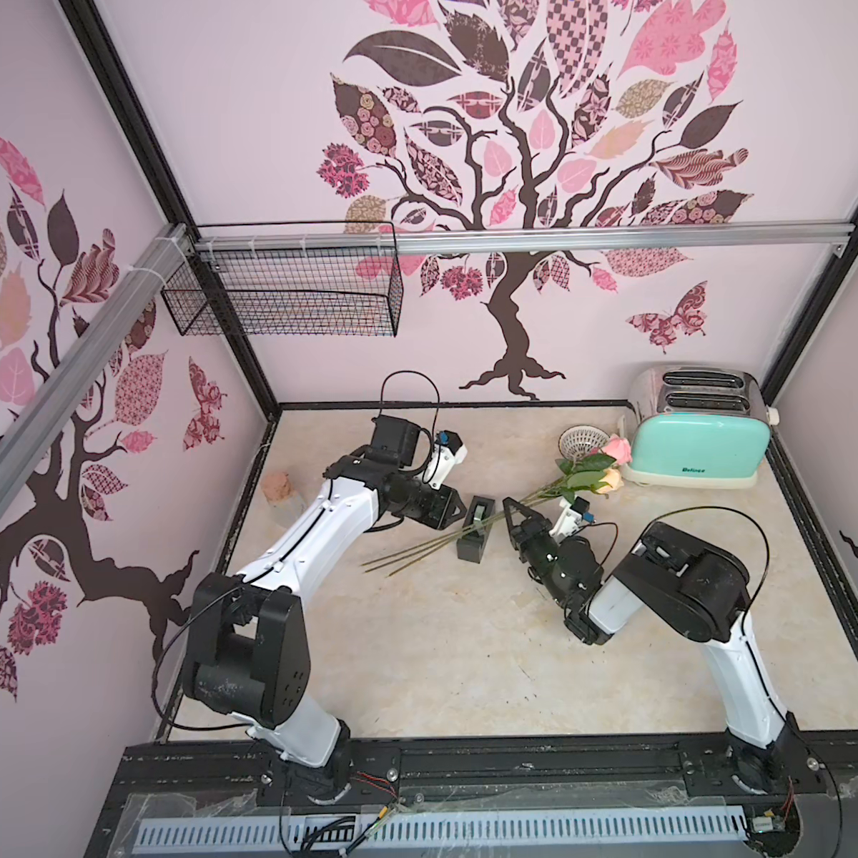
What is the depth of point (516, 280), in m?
1.04
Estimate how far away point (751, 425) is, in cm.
96.5
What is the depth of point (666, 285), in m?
1.05
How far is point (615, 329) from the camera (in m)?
1.14
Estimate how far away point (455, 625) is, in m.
0.90
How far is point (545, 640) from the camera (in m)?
0.88
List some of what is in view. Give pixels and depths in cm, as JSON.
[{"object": "glass jar with cork", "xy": [279, 487], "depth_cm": 94.8}, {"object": "mint green toaster", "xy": [697, 427], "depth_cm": 97.5}, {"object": "black wire basket", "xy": [298, 280], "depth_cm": 95.7}]
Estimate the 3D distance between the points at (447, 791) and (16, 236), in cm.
89.8
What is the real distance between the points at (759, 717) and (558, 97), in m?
0.90
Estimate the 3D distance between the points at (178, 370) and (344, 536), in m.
0.53
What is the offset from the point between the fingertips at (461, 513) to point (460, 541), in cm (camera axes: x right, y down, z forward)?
-0.6, 6.0, 7.6
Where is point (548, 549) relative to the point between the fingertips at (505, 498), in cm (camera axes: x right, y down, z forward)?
6.8, 7.6, -7.5
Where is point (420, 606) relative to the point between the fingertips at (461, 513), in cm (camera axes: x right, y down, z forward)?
-7.7, 17.2, 5.3
